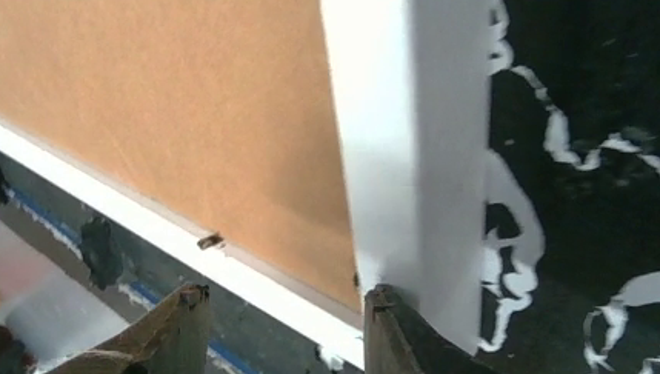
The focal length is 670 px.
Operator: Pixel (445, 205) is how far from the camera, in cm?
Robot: Roughly 13.2 cm.
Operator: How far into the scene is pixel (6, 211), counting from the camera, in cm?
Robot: It's 46.4 cm away.
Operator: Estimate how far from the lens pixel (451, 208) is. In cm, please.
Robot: Pixel (451, 208) sits about 13.5 cm away.
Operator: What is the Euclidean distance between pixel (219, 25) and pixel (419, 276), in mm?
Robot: About 68 mm apart.
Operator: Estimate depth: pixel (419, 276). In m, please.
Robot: The depth is 0.137 m.
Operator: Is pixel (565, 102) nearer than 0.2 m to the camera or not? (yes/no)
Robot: yes
